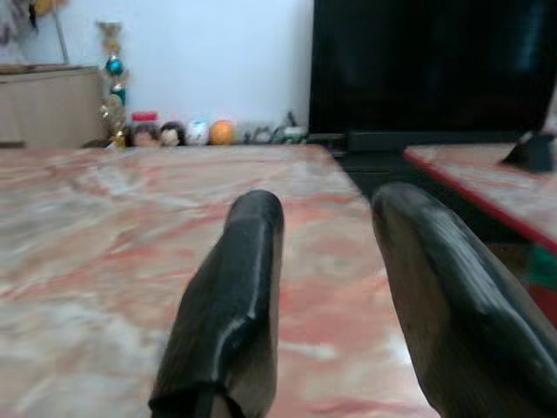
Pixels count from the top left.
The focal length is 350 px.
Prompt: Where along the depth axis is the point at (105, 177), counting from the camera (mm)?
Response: Around 664 mm.

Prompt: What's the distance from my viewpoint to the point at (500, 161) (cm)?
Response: Around 76.4 cm.

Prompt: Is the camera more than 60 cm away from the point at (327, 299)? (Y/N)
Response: N.

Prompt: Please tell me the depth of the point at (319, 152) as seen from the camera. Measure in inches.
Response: Around 33.3 in.

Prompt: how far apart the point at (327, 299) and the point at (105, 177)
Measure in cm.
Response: Around 51.7 cm.

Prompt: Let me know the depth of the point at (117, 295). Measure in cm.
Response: Around 33.8 cm.

